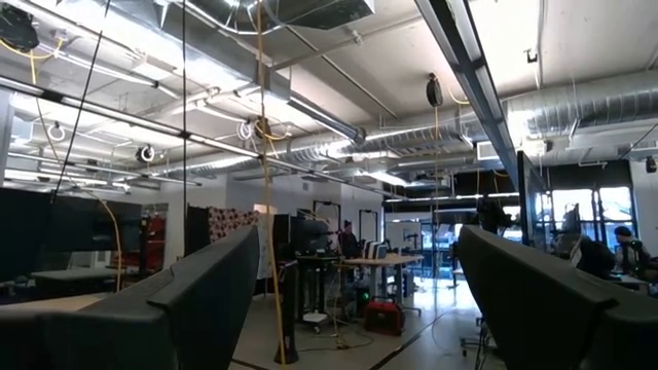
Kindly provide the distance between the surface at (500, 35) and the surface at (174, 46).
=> Approx. 2.36 m.
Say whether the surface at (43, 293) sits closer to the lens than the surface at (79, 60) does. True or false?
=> True.
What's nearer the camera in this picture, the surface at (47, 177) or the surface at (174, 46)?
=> The surface at (174, 46).
